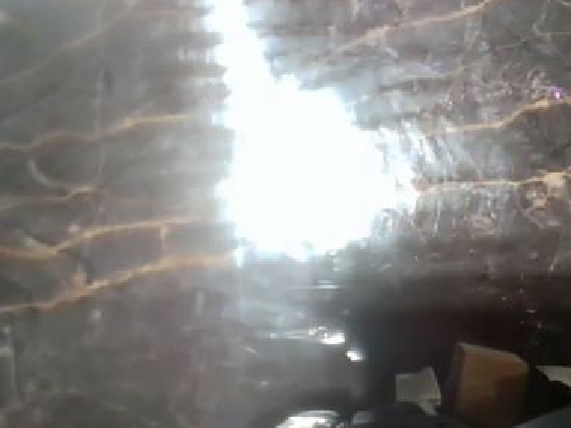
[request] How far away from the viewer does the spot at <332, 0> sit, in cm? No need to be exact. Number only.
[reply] 22
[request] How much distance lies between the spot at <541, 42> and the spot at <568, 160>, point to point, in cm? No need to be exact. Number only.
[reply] 4
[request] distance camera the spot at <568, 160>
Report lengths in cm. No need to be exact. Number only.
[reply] 21
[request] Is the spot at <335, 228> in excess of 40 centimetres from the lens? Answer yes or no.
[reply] No
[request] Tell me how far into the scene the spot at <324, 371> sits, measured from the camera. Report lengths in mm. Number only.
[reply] 218
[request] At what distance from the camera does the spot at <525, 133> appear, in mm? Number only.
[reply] 216
